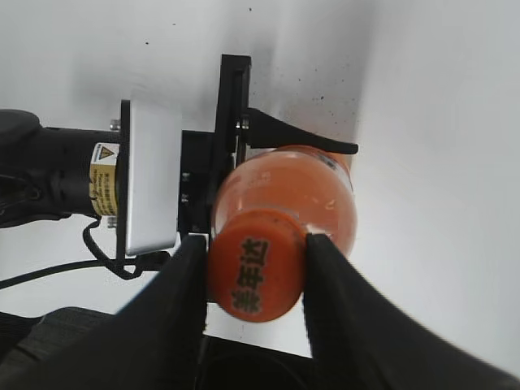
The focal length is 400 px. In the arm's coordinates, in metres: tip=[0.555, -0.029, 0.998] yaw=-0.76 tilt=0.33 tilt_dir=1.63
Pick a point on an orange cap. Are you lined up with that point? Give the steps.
Orange cap: at (257, 253)
Spot straight below the gripper: (257, 264)
Offset right in the picture ≈ 0.003 m
Offset up in the picture ≈ 0.008 m
Picture right, in the arm's axes = (cos(yaw), sin(yaw)) = (cos(-0.76), sin(-0.76)) = (0.725, -0.689)
Picture up, in the arm's axes = (-sin(yaw), cos(yaw)) = (0.689, 0.725)
Move = offset right * picture right + offset up * picture up = 0.003 * (0.725, -0.689) + 0.008 * (0.689, 0.725) = (0.008, 0.004) m
Target = tip + move = (0.555, -0.029) + (0.008, 0.004) = (0.563, -0.025) m
Distance to move = sqrt(0.008^2 + 0.004^2) = 0.009 m
Lined up (within 0.02 m)? 0.009 < 0.02, so yes
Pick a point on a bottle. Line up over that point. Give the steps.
Bottle: at (289, 192)
Spot straight below the gripper: (257, 264)
Offset right in the picture ≈ 0.006 m
Offset up in the picture ≈ 0.017 m
Picture right, in the arm's axes = (cos(yaw), sin(yaw)) = (cos(-0.76), sin(-0.76)) = (0.725, -0.689)
Picture up, in the arm's axes = (-sin(yaw), cos(yaw)) = (0.689, 0.725)
Move = offset right * picture right + offset up * picture up = 0.006 * (0.725, -0.689) + 0.017 * (0.689, 0.725) = (0.016, 0.008) m
Target = tip + move = (0.555, -0.029) + (0.016, 0.008) = (0.571, -0.021) m
Distance to move = sqrt(0.016^2 + 0.008^2) = 0.018 m
Lined up before moving (within 0.02 m)? 0.018 < 0.02, so yes
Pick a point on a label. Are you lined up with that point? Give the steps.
Label: at (101, 187)
Spot straight below the gripper: (257, 264)
Offset right in the picture ≈ -0.111 m
Offset up in the picture ≈ 0.001 m
Picture right, in the arm's axes = (cos(yaw), sin(yaw)) = (cos(-0.76), sin(-0.76)) = (0.725, -0.689)
Picture up, in the arm's axes = (-sin(yaw), cos(yaw)) = (0.689, 0.725)
Move = offset right * picture right + offset up * picture up = -0.111 * (0.725, -0.689) + 0.001 * (0.689, 0.725) = (-0.080, 0.077) m
Target = tip + move = (0.555, -0.029) + (-0.080, 0.077) = (0.475, 0.048) m
Distance to move = sqrt((-0.080)^2 + 0.077^2) = 0.111 m
Lined up (within 0.02 m)? 0.111 >= 0.02, so no
